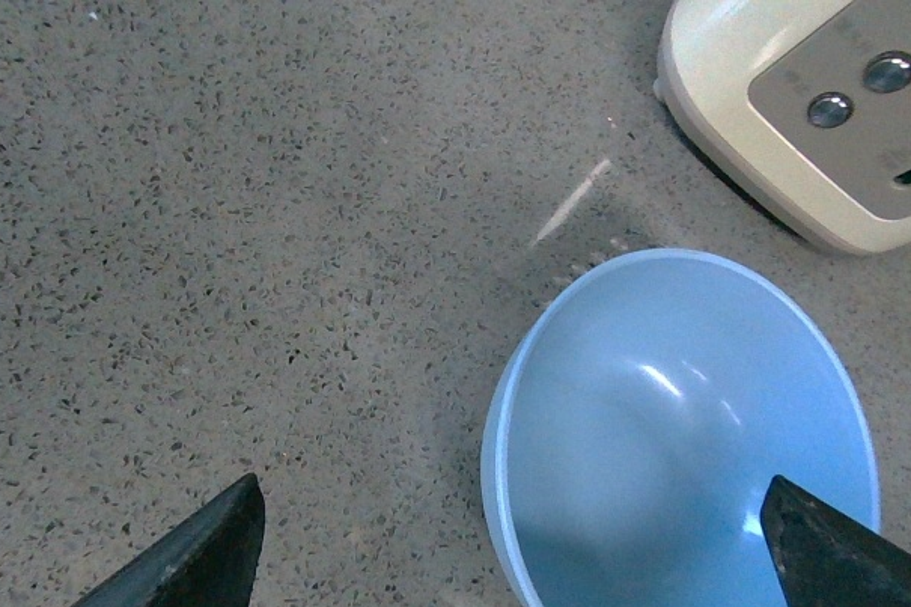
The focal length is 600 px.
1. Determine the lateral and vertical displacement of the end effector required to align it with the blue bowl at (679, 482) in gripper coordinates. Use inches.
2.8 inches to the right; 2.8 inches down
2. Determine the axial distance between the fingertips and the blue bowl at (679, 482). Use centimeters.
Approx. 8.8 centimeters
